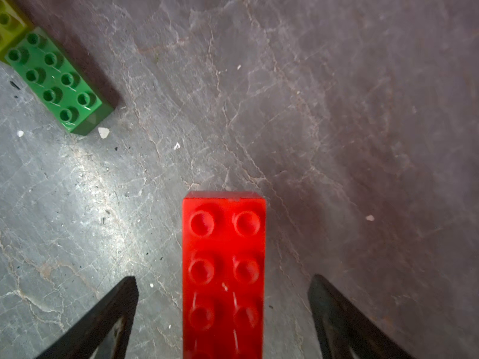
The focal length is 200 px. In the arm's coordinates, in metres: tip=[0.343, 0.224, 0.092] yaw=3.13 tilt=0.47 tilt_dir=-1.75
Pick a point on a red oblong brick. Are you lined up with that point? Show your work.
Red oblong brick: pixel (223, 264)
Where the gripper would land: (221, 290)
Error right in the image ≈ -0.001 m
Error up in the image ≈ 0.020 m
Image right, in the arm's axes = (cos(yaw), sin(yaw)) = (cos(3.13), sin(3.13)) = (-1.000, 0.012)
Image up, in the arm's axes = (-sin(yaw), cos(yaw)) = (-0.012, -1.000)
Move = error right · image right + error up · image up = -0.001 · (-1.000, 0.012) + 0.020 · (-0.012, -1.000) = (0.001, -0.020) m
Target = tip + move = (0.343, 0.224) + (0.001, -0.020) = (0.344, 0.204) m
Length of the move = √(0.001² + (-0.020)²) = 0.02002 m
Lined up (within 0.02 m)? 0.02002 ≥ 0.02, so no
